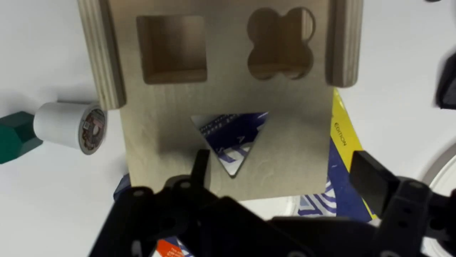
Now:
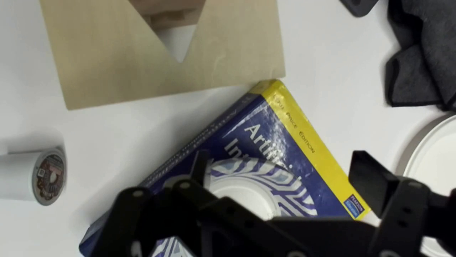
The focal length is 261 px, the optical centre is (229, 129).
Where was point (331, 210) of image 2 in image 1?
[350, 203]
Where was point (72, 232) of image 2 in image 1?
[107, 182]
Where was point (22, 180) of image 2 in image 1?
[70, 130]
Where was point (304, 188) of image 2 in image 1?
[329, 181]
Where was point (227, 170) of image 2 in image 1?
hidden
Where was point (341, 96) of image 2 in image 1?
[386, 90]
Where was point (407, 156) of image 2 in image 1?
[443, 162]
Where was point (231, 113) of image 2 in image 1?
hidden
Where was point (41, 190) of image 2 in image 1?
[85, 140]
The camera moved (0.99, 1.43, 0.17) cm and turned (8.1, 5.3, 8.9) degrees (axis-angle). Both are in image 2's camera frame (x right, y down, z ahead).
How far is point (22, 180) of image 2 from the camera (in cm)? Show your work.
Match in image 1: (70, 130)
Lens distortion: small
Without the rotation = (70, 130) rotated by (-8.1, -5.3, -8.9) degrees = (37, 197)
Disparity in y = 197 - 180 = 17 px
Pixels from centre = 197 - 129 = 68 px
Depth = (focal length · move down - pixels from centre · move ahead) / disparity = (261 · 1.43 - 68 · 0.17) / 17 = (373.23 - 11.56) / 17 = 361.67 / 17 = 21.3 cm
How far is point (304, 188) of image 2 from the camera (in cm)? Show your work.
Match in image 1: (329, 181)
Lens distortion: small
Without the rotation = (329, 181) rotated by (-8.1, -5.3, -8.9) degrees = (315, 204)
Disparity in y = 204 - 188 = 16 px
Pixels from centre = 204 - 129 = 75 px
Depth = (focal length · move down - pixels from centre · move ahead) / disparity = (261 · 1.43 - 75 · 0.17) / 16 = (373.23 - 12.75) / 16 = 360.48 / 16 = 22.5 cm
